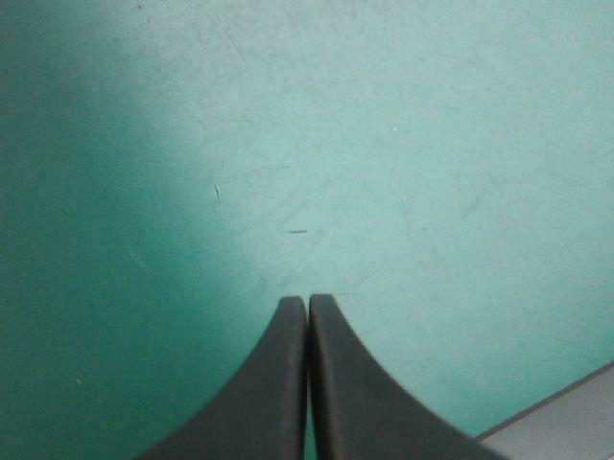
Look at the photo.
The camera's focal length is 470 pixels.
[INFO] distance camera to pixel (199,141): 272 mm
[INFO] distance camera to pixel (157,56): 291 mm
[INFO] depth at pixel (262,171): 266 mm
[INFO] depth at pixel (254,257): 249 mm
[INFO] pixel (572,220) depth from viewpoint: 258 mm
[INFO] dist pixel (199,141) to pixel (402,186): 118 mm
